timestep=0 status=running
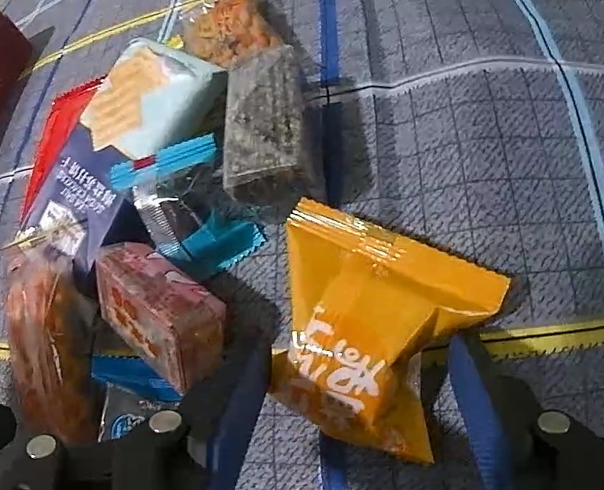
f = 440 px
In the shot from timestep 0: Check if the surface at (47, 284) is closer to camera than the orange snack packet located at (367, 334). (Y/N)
N
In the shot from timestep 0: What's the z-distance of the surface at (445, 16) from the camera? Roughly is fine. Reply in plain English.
Looks like 7 in.
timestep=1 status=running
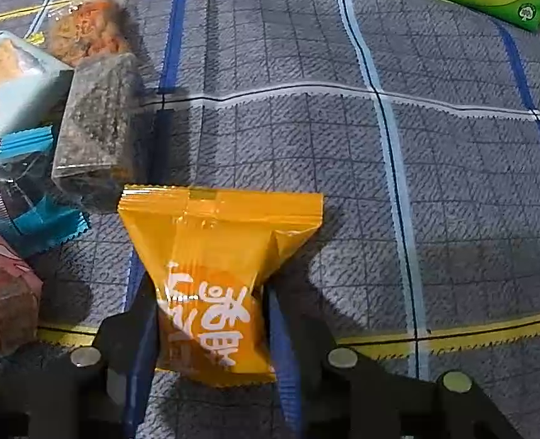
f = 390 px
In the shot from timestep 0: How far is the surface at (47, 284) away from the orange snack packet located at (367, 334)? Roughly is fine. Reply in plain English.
Around 5 in.
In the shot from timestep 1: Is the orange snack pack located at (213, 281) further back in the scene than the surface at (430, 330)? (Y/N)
N
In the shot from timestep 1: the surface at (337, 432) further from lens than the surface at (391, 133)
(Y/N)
N
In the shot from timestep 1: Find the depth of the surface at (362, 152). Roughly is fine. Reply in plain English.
Somewhere near 6 in.
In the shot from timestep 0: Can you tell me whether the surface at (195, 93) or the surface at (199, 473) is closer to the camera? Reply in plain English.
That's the surface at (199, 473).
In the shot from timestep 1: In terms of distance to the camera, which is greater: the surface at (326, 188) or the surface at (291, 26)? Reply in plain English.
Probably the surface at (291, 26).
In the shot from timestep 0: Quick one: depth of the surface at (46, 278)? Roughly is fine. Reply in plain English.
Estimated at 6 in.
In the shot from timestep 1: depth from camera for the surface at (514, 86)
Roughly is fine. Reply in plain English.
I'd say 7 in.
